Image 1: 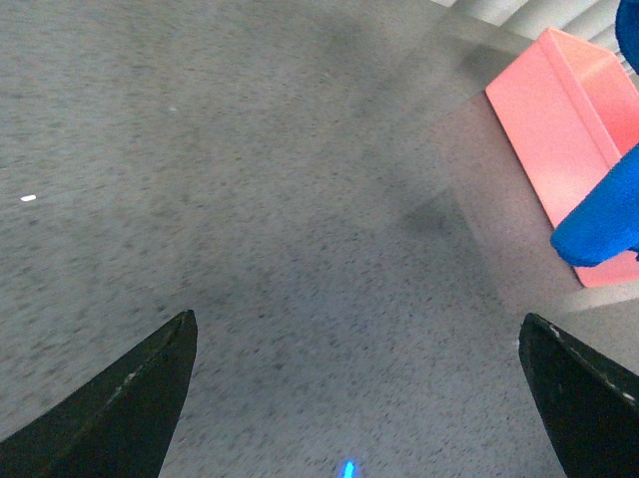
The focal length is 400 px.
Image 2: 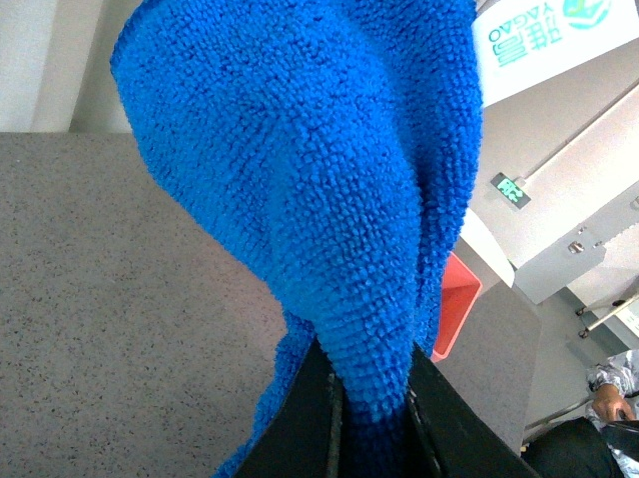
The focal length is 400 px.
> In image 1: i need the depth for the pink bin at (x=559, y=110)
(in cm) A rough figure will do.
The depth at the pink bin at (x=559, y=110) is 45cm.
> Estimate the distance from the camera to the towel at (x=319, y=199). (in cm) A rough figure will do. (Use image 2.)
In camera coordinates, the towel at (x=319, y=199) has a depth of 7cm.
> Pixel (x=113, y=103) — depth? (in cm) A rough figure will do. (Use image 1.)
Pixel (x=113, y=103) sits 25cm from the camera.
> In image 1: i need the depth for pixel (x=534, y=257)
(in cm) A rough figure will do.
The z-distance from the camera to pixel (x=534, y=257) is 44cm.
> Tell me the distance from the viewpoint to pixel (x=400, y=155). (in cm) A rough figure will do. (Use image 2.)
The depth at pixel (x=400, y=155) is 9cm.
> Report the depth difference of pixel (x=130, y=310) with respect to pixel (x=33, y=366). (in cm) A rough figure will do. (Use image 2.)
Pixel (x=130, y=310) is farther from the camera than pixel (x=33, y=366) by 8cm.
